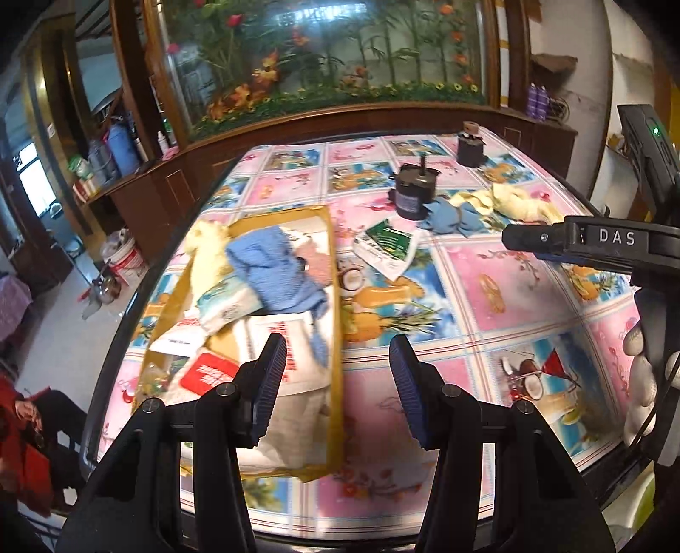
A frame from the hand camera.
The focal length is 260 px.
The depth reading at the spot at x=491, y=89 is 97.9 centimetres.
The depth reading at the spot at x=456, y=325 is 22.5 centimetres.
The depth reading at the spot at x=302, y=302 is 22.9 centimetres.
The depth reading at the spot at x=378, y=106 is 109.2 centimetres.
